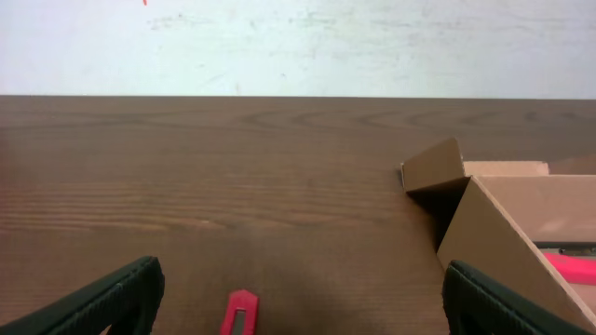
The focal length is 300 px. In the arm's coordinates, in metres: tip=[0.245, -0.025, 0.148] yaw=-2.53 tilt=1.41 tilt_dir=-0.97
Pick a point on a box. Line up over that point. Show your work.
Box: at (526, 205)
Spot straight below the gripper: below the picture
Error right in the picture ≈ 0.205 m
Error up in the picture ≈ 0.141 m
Picture right, in the arm's axes = (cos(yaw), sin(yaw)) = (cos(-2.53), sin(-2.53)) = (-0.819, -0.574)
Picture up, in the arm's axes = (-sin(yaw), cos(yaw)) = (0.574, -0.819)
Move = error right × picture right + error up × picture up = 0.205 × (-0.819, -0.574) + 0.141 × (0.574, -0.819) = (-0.087, -0.233) m
New position = tip + move = (0.245, -0.025) + (-0.087, -0.233) = (0.158, -0.258) m
Length of the move = √((-0.087)² + (-0.233)²) = 0.249 m
Lined up already (within 0.02 m)? 0.249 ≥ 0.02, so no
